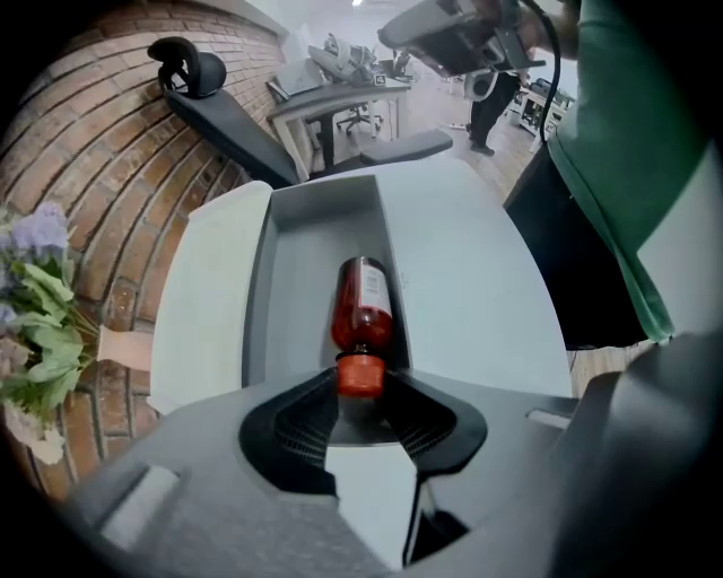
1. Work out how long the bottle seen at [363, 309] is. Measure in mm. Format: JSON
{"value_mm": 105}
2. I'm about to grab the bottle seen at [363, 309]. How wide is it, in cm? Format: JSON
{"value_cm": 4.2}
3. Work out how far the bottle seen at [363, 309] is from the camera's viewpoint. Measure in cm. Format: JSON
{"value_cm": 11.8}
